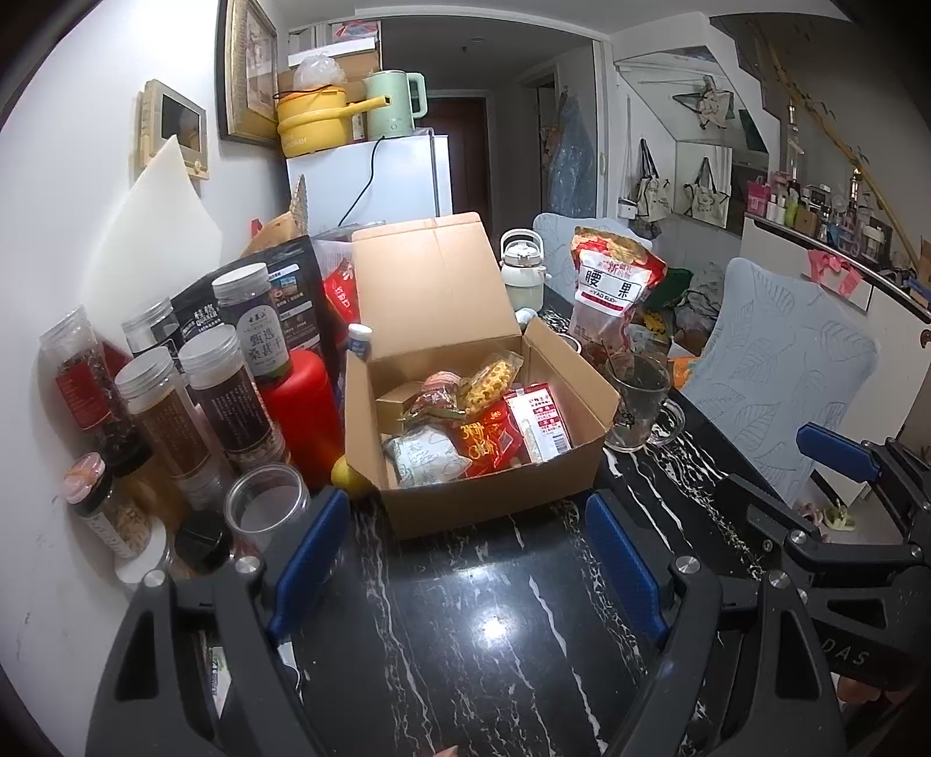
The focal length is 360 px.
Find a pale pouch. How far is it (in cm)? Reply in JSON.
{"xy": [425, 461], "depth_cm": 38.9}
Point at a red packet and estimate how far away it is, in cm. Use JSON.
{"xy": [485, 446], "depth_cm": 42.2}
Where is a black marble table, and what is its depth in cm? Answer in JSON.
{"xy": [478, 628], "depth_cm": 27.3}
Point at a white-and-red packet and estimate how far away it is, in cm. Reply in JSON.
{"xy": [545, 421], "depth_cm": 42.3}
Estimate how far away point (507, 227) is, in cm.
360.1
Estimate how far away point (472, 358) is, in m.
0.529
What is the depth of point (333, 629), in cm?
26.9
